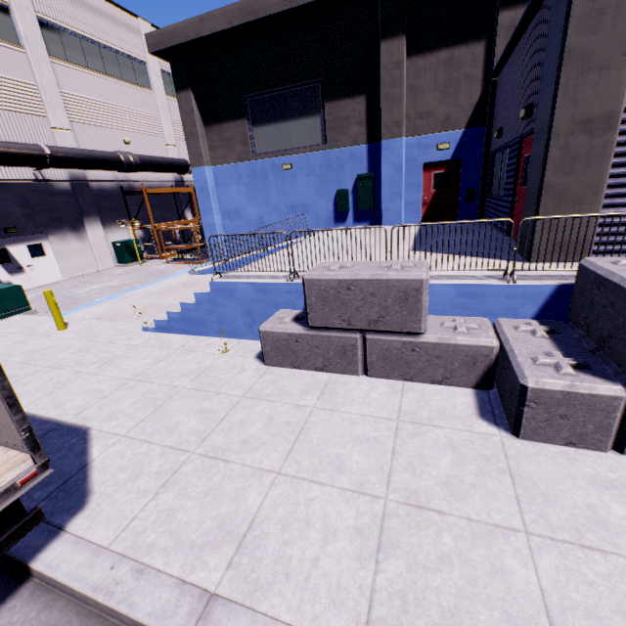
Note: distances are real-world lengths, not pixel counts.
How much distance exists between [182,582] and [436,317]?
16.0 feet

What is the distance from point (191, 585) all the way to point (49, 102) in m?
22.5

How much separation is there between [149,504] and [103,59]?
25.6 meters

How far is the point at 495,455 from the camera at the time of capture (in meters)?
3.67

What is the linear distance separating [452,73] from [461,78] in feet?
1.26

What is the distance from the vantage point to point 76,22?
1727 cm

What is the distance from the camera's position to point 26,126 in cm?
1534

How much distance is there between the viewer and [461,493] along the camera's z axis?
3.26m

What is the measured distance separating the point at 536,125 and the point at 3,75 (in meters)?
21.7

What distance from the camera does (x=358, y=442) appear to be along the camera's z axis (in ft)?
13.3

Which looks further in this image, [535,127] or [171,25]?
[171,25]

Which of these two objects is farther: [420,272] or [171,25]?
[171,25]

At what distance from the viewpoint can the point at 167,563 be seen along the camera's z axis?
2.87 meters

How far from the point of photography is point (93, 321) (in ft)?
31.6

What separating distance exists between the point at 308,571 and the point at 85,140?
23431 mm

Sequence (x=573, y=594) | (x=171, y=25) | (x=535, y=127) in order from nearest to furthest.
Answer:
(x=573, y=594)
(x=535, y=127)
(x=171, y=25)

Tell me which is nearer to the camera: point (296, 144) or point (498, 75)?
point (498, 75)

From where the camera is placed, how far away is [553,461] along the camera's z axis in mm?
3525

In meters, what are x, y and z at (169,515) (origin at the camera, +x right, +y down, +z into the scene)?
(-1.51, 2.15, 3.31)

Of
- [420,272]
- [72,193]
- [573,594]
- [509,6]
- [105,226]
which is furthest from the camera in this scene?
[105,226]

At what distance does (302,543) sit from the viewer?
293 centimetres

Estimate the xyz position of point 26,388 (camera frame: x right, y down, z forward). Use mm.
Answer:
(-5570, 1476, 6094)

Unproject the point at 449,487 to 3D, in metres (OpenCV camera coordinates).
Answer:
(1.45, 1.86, 3.33)
